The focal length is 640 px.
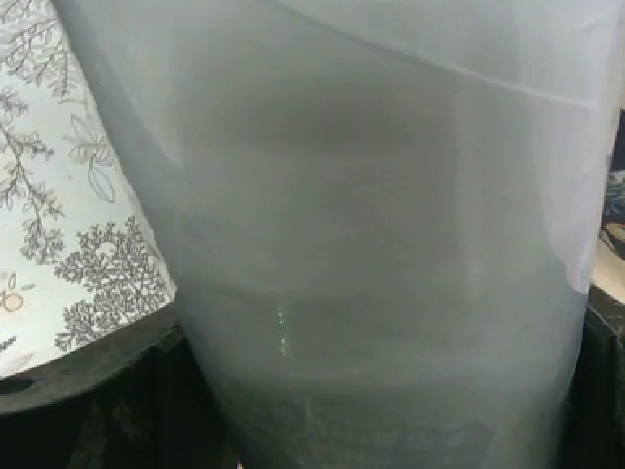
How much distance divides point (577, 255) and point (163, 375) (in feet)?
0.194

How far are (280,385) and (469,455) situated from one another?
0.090 feet

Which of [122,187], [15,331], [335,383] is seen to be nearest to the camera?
[335,383]

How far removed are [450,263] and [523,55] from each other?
2.3cm

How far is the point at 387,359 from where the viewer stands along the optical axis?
0.075 m

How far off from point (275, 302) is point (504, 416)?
1.40 inches

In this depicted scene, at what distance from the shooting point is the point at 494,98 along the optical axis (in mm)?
59

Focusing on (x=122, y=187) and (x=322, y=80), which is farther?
(x=122, y=187)

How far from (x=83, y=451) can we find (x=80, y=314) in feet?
0.827

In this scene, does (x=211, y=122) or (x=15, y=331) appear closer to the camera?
(x=211, y=122)

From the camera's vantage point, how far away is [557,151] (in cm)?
6.5

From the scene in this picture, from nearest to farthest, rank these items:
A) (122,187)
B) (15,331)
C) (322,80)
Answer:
(322,80) → (15,331) → (122,187)

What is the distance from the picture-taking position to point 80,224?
323 mm

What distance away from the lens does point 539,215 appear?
6.9 centimetres

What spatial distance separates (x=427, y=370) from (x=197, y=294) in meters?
0.029

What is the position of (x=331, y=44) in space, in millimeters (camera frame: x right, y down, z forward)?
(2, -17, 56)

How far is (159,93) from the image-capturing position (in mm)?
62

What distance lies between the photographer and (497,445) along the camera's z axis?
87 mm

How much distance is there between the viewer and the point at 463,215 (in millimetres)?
65

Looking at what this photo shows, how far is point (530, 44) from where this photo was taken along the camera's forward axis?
0.188 feet

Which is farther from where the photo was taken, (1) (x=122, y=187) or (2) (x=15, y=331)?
(1) (x=122, y=187)

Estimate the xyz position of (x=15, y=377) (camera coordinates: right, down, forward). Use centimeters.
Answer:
(-3.8, 1.8, 9.0)

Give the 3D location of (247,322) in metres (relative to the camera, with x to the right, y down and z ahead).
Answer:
(-0.007, 0.010, 0.078)
